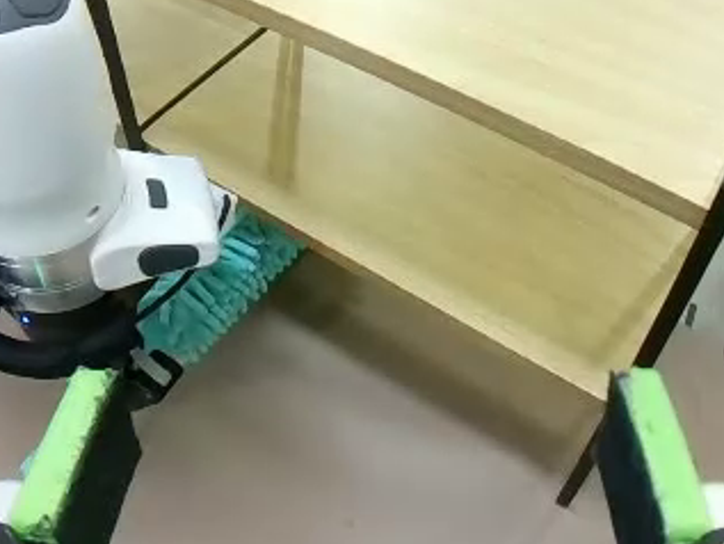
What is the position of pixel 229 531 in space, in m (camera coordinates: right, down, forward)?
(-0.098, 0.197, 0.597)

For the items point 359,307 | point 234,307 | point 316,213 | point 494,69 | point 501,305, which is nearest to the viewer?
point 494,69

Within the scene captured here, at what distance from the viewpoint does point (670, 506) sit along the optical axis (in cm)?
10.1

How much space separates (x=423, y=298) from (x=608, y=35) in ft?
0.675

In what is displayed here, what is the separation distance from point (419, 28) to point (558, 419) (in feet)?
1.213

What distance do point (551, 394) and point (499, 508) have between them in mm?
111

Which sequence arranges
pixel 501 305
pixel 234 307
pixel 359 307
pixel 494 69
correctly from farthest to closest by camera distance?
pixel 359 307, pixel 234 307, pixel 501 305, pixel 494 69

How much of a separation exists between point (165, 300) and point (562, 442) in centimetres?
32.7

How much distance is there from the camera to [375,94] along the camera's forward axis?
0.642 m

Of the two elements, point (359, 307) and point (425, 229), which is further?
point (359, 307)

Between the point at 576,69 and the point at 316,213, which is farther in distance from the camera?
the point at 316,213

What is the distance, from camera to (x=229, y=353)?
0.689 m

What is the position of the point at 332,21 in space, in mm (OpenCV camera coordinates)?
(-15, -128, 409)

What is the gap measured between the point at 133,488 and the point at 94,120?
1.186ft

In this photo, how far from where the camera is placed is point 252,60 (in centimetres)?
67.0

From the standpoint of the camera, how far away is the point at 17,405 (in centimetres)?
65.5

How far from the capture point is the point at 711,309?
162.9 cm

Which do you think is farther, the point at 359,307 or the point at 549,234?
the point at 359,307

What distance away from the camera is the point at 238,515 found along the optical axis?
60.6 cm

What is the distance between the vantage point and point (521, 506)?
1.997 ft

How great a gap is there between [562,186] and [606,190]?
32 mm

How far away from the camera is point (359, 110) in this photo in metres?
0.630

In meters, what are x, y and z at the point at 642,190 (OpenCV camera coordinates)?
(0.126, -0.034, 0.354)
